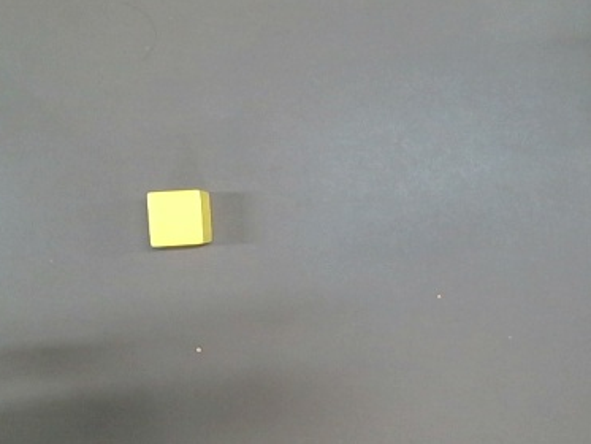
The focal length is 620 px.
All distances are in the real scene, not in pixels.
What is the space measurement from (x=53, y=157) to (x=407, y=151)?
0.350 m

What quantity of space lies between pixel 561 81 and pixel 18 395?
627mm

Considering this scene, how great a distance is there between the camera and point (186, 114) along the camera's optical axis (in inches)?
24.23

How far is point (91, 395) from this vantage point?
0.621 meters

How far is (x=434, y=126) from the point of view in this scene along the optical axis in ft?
1.967

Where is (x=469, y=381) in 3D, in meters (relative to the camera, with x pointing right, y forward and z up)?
(0.175, 0.597, -0.160)

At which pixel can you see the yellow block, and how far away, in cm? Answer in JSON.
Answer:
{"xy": [178, 218], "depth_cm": 56.5}

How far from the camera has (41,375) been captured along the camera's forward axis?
625 mm

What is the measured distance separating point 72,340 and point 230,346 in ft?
0.531

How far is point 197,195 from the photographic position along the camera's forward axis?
562 millimetres

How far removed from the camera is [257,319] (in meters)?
0.611

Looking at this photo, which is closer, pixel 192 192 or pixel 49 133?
pixel 192 192

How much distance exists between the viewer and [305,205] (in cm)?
60.8

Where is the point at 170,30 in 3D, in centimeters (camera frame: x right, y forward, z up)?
(-12.1, 61.6, 18.4)

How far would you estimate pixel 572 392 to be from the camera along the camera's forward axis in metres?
0.590

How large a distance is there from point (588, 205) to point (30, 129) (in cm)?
55.4

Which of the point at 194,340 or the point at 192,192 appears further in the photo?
the point at 194,340
